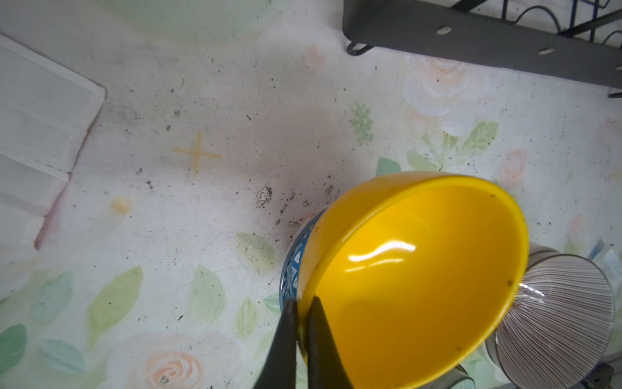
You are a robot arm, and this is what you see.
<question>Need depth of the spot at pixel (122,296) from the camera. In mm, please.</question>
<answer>167 mm.</answer>
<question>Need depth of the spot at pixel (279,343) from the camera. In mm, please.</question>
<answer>67 mm.</answer>
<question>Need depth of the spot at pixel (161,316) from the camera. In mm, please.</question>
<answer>176 mm.</answer>
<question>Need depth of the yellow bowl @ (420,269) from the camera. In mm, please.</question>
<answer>133 mm.</answer>
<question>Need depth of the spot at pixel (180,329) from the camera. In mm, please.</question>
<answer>181 mm.</answer>
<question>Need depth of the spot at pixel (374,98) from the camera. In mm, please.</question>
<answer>197 mm.</answer>
